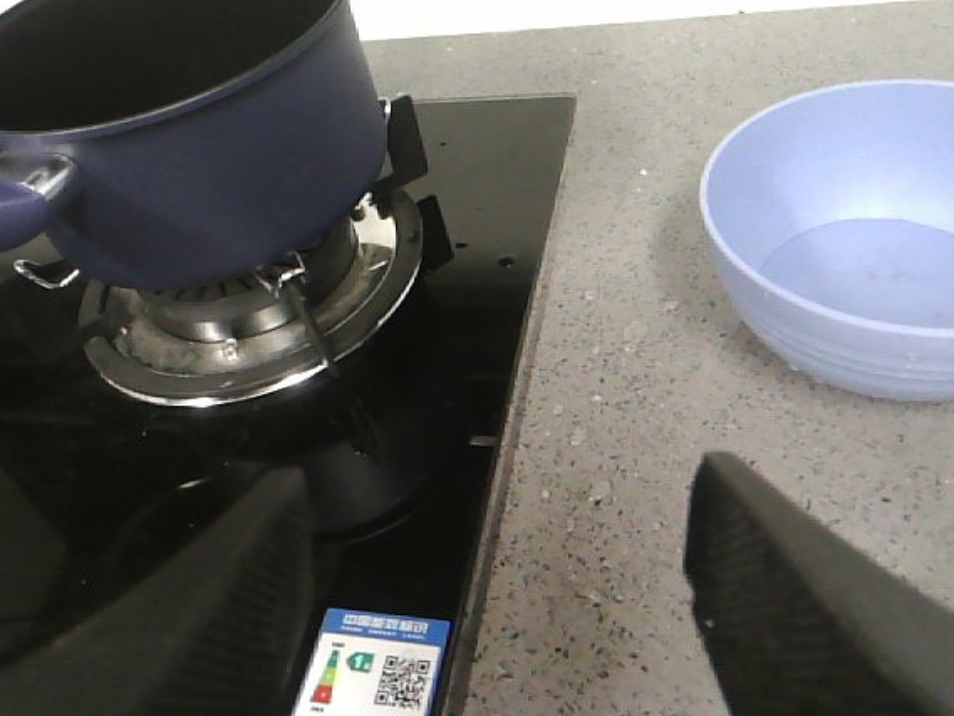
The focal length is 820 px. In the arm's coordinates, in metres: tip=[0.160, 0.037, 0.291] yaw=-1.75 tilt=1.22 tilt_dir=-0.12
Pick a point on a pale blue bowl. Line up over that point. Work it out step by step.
Pale blue bowl: at (874, 238)
Spot straight below the gripper: below the picture
Gap right in the picture: about 0.149 m
Gap up in the picture: about 0.230 m
Picture right, in the arm's axes = (cos(yaw), sin(yaw)) = (cos(-1.75), sin(-1.75)) = (-0.178, -0.984)
Picture up, in the arm's axes = (-sin(yaw), cos(yaw)) = (0.984, -0.178)
Move = gap right * picture right + gap up * picture up = 0.149 * (-0.178, -0.984) + 0.230 * (0.984, -0.178) = (0.200, -0.188) m
Target = tip + move = (0.160, 0.037) + (0.200, -0.188) = (0.360, -0.151) m
Length of the move = sqrt(0.200^2 + (-0.188)^2) = 0.274 m
Lined up already (within 0.02 m)? 0.274 >= 0.02, so no
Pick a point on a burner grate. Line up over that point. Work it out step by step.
Burner grate: at (247, 332)
Spot straight below the gripper: below the picture
Gap right in the picture: about -0.144 m
Gap up in the picture: about 0.215 m
Picture right, in the arm's axes = (cos(yaw), sin(yaw)) = (cos(-1.75), sin(-1.75)) = (-0.178, -0.984)
Picture up, in the arm's axes = (-sin(yaw), cos(yaw)) = (0.984, -0.178)
Move = gap right * picture right + gap up * picture up = -0.144 * (-0.178, -0.984) + 0.215 * (0.984, -0.178) = (0.237, 0.103) m
Target = tip + move = (0.160, 0.037) + (0.237, 0.103) = (0.397, 0.140) m
Length of the move = sqrt(0.237^2 + 0.103^2) = 0.258 m
Lined up already (within 0.02 m)? 0.258 >= 0.02, so no
